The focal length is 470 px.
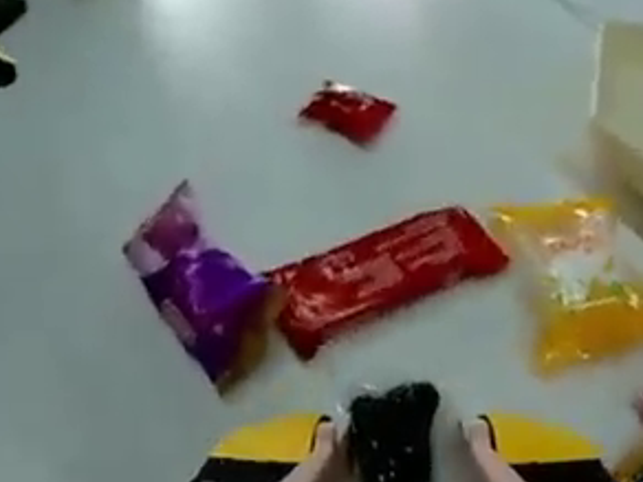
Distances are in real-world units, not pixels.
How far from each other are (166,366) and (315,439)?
0.085 meters

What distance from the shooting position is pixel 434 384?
0.144m

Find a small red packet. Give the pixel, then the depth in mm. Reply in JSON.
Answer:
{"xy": [349, 113], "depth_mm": 221}

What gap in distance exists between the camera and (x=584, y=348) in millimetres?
134

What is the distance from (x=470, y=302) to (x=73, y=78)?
0.312m

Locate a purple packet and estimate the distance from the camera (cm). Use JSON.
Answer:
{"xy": [203, 293], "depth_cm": 15.6}

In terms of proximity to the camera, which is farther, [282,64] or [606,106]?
[282,64]

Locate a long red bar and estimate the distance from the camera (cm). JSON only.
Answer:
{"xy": [388, 278], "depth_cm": 15.7}

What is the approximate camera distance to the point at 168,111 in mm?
253

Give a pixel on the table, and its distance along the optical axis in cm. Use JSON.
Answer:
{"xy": [67, 381], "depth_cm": 15.8}

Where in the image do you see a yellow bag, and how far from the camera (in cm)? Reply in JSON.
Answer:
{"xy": [584, 293], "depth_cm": 13.5}

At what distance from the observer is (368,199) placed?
0.196 m

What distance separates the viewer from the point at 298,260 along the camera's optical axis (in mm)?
181

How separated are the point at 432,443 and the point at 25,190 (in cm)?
24.3

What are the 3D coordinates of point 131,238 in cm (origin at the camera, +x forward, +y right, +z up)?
(18.5, -8.0, 0.0)

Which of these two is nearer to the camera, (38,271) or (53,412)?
(53,412)

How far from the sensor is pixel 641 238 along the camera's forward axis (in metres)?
0.165

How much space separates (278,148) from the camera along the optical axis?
0.222m

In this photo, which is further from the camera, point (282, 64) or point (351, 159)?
point (282, 64)

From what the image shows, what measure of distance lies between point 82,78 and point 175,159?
147 millimetres

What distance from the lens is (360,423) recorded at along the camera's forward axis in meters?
0.131

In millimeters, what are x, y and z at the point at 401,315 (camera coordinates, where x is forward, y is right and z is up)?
(161, 28, -27)
